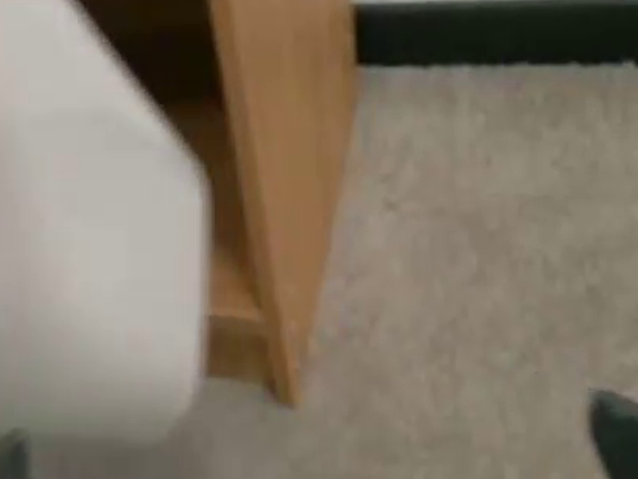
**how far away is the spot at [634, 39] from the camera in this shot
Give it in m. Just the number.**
0.792

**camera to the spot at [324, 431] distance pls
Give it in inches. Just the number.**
22.5

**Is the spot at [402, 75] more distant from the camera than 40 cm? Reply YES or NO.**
YES

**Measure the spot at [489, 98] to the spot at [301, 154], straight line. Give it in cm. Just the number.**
28.8

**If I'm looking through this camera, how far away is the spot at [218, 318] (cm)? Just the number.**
56.2

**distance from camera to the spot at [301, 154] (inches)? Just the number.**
22.6

